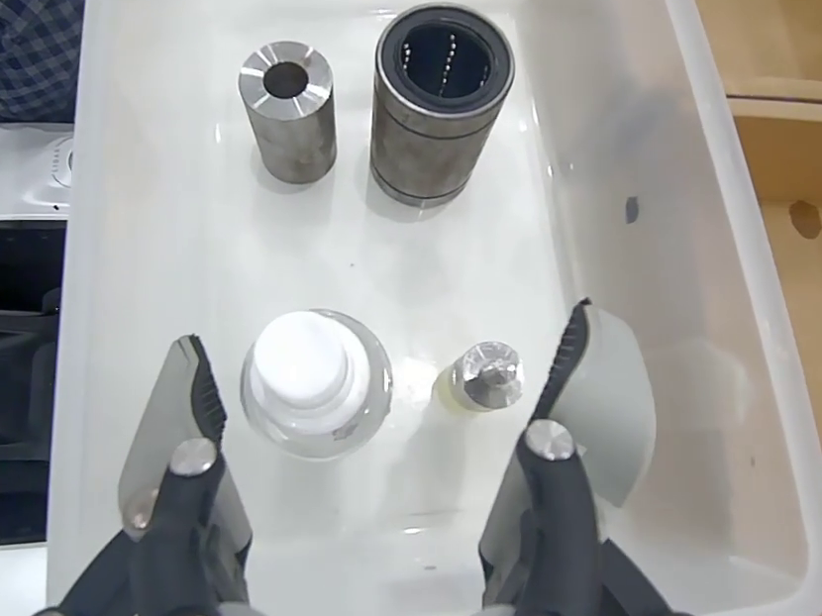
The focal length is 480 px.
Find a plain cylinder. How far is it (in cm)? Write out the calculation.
Location: (287, 78)
Edge pixels: (282, 41), (292, 183)
Size in the image = sqrt((292 - 282)^2 + (183 - 41)^2) = 142 px
Real size ≈ 6.1 cm
Distance from the camera = focal length * real size / size in the image = 480 * 6.1 / 142 = 20.6 cm
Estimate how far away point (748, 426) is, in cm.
13.3
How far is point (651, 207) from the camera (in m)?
0.17
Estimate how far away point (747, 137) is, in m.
0.19
